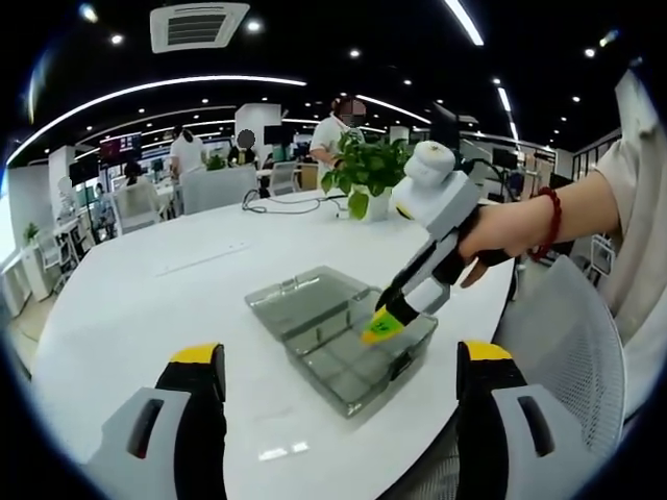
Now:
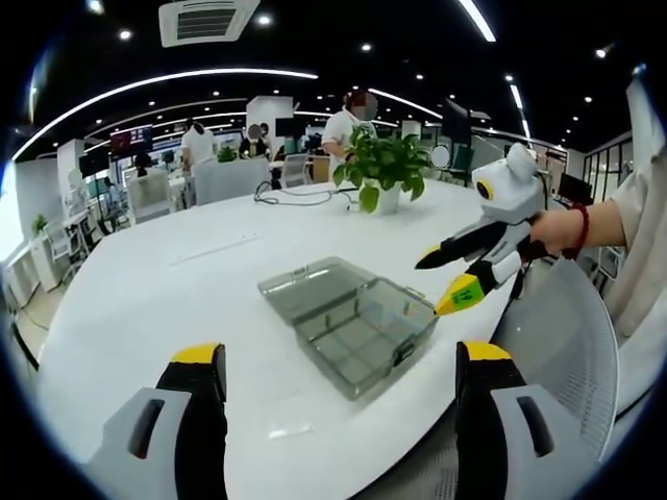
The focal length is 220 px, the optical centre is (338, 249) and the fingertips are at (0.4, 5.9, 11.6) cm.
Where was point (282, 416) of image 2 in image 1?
[274, 436]
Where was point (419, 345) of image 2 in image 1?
[416, 357]
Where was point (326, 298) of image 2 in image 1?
[317, 311]
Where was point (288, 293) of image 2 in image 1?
[276, 305]
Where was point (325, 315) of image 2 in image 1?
[316, 328]
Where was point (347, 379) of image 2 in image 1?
[340, 397]
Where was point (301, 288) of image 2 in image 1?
[290, 299]
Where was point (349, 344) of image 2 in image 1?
[342, 358]
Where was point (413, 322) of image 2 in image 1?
[409, 332]
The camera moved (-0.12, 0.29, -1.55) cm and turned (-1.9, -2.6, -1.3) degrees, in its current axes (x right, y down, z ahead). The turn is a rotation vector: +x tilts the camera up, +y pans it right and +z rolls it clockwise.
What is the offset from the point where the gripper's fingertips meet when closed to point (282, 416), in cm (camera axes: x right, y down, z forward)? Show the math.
In image 1: (274, 436)
Lens distortion: too large to triangulate
Depth: about 17.5 cm
Right of the camera: about -5.9 cm
Down from the camera: about 17.5 cm
Offset = (right, down, depth) - fingertips = (-5.9, 17.5, 17.5) - (0.4, 5.9, 11.6) = (-6.3, 11.6, 5.9) cm
Between the fingers? no
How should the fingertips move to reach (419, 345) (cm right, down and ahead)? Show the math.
In image 1: (416, 357)
Lens distortion: too large to triangulate
Depth: about 25.3 cm
Right of the camera: about 10.5 cm
Down from the camera: about 12.5 cm
Offset = (right, down, depth) - fingertips = (10.5, 12.5, 25.3) - (0.4, 5.9, 11.6) = (10.1, 6.6, 13.7) cm
Between the fingers? no
